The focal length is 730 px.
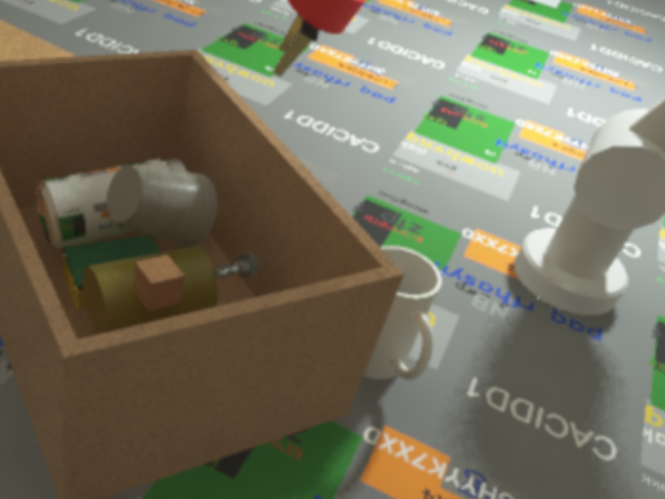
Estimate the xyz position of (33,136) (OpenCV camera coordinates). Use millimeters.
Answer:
(-306, -116, 727)

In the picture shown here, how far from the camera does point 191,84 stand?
78.6 cm

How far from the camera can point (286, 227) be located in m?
0.672

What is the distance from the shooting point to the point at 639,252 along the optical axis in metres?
1.001

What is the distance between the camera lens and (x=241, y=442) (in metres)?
0.594

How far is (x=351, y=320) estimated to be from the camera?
1.853 feet

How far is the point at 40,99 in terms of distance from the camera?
70.8 centimetres

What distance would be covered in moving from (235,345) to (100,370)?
98 millimetres

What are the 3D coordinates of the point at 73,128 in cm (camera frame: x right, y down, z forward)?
(-27.1, -12.7, 74.7)

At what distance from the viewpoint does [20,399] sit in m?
0.587

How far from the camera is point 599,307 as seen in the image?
85.6 cm

